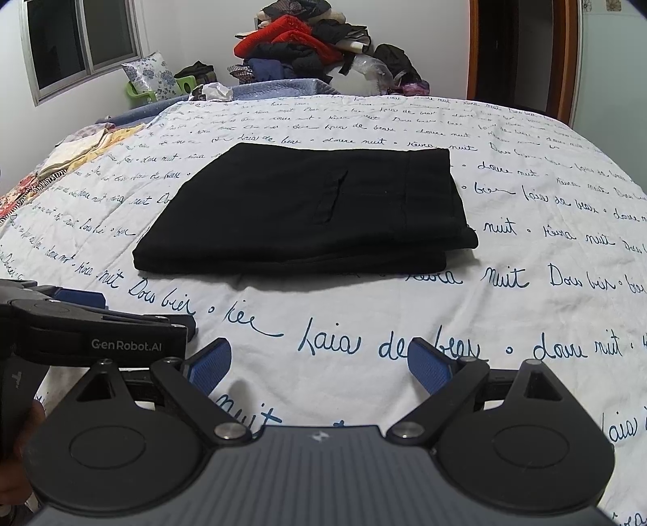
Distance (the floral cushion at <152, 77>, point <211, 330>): 2691mm
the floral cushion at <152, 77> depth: 1810mm
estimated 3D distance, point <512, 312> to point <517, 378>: 113mm
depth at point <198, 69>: 2213mm
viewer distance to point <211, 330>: 180mm
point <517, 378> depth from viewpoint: 71mm
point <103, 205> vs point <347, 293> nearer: point <347, 293>
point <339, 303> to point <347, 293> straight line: 9mm
